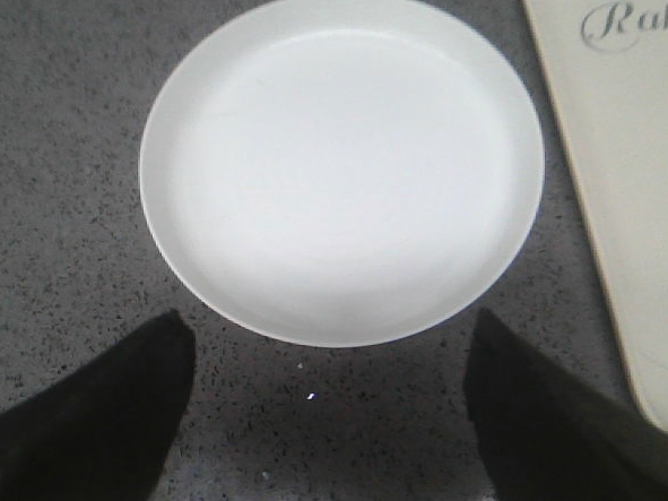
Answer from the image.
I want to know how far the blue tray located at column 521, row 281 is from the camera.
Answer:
There isn't a blue tray in this view.
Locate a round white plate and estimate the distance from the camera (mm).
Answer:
column 341, row 169, 269 millimeters
